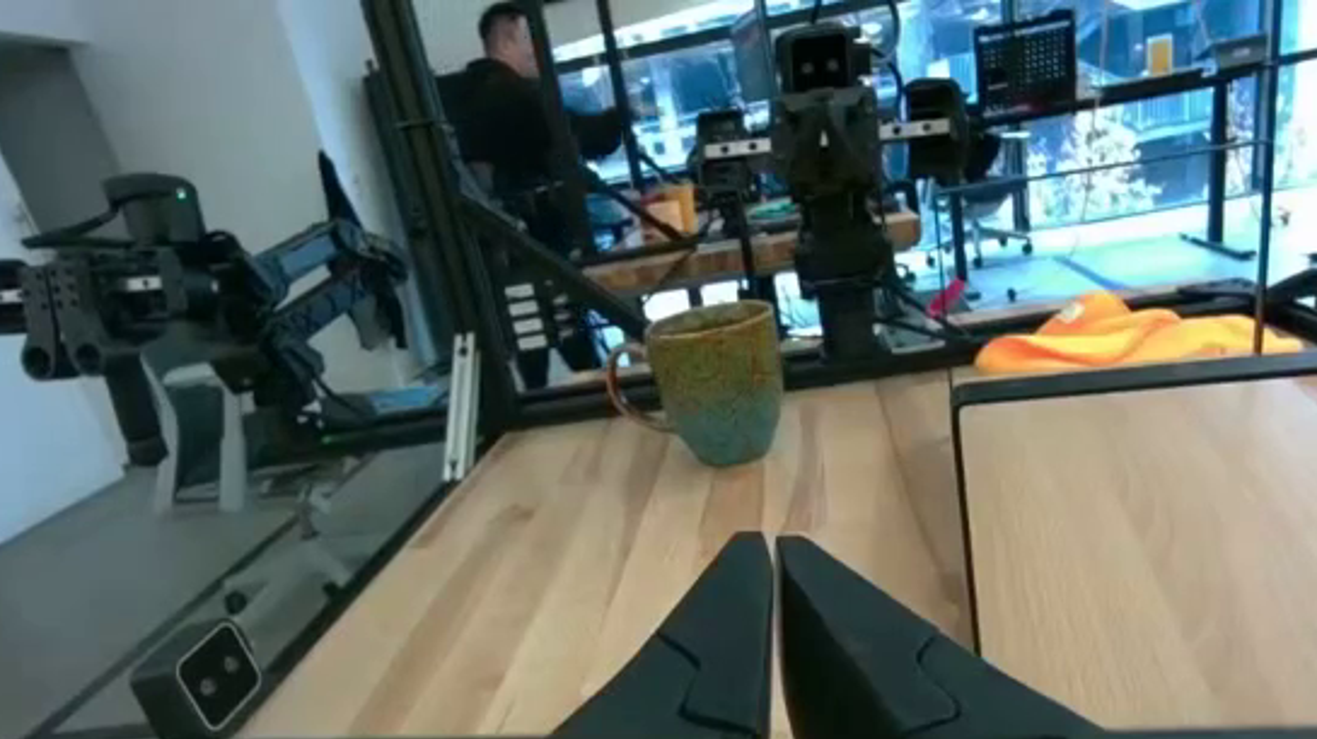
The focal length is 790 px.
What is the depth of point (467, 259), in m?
0.741
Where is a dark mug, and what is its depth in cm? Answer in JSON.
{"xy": [714, 353], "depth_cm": 56.3}
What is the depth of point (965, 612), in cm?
39.3
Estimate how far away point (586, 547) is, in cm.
53.8
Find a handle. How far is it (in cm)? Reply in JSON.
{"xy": [634, 414], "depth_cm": 73.6}
